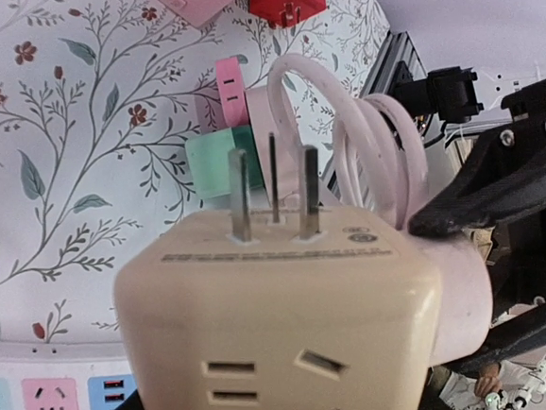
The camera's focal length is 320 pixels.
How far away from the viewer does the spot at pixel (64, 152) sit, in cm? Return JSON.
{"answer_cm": 17.8}
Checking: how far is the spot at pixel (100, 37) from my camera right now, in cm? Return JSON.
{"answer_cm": 19.0}
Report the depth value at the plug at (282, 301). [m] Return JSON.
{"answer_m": 0.046}
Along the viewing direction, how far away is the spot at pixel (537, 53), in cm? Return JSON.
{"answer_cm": 48.9}
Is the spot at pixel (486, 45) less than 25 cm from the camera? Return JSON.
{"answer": false}
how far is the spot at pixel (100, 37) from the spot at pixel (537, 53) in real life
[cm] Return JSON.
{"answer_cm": 80.1}
